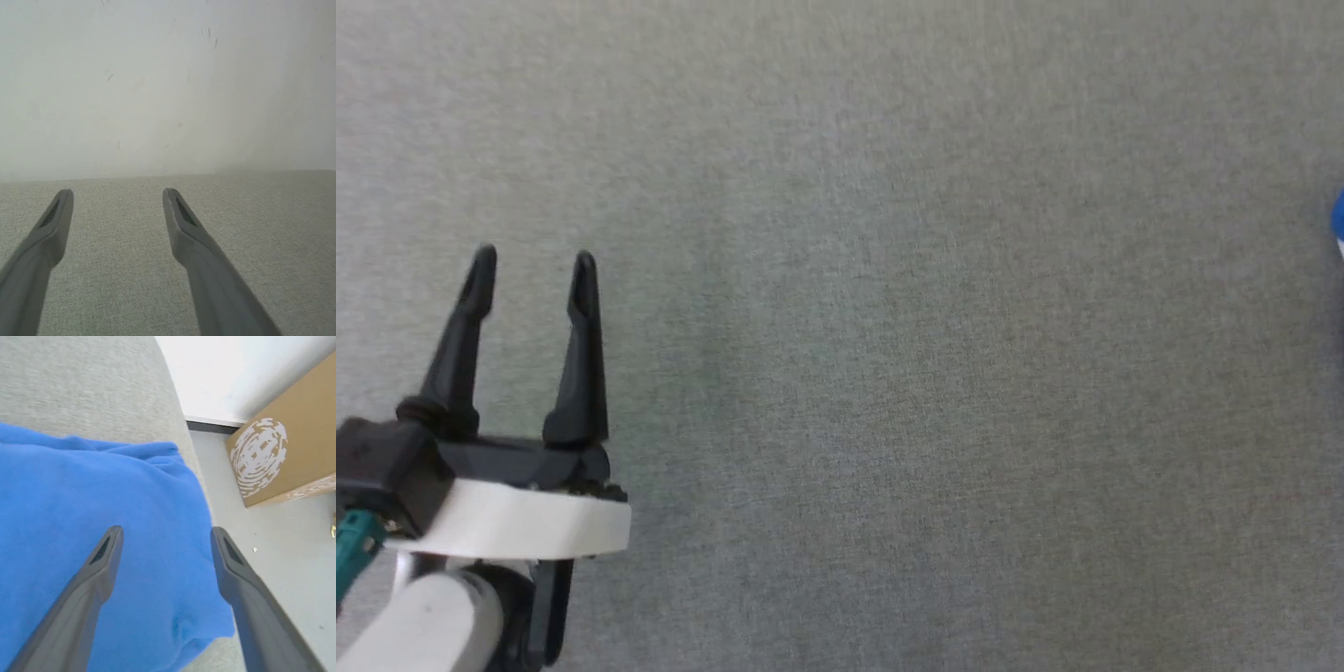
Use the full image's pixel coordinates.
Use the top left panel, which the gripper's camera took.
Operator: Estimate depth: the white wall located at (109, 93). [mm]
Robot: 391 millimeters, roughly.
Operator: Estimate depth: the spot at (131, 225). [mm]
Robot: Estimated at 260 millimeters.
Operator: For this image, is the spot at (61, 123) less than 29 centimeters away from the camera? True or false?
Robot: false
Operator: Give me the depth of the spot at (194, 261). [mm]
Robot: Looks like 75 millimeters.
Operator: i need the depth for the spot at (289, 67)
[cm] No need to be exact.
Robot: Maybe 50 centimeters.
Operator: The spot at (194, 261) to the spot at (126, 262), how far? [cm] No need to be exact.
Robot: That's roughly 16 centimeters.
